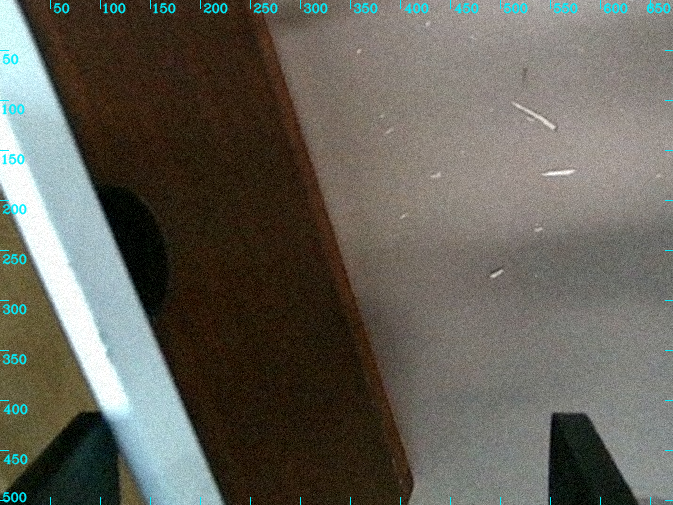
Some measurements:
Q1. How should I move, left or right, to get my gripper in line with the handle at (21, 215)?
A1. Left

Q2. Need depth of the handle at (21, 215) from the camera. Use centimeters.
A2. Approximately 12.5 cm

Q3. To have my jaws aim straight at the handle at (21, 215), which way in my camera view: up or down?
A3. Up

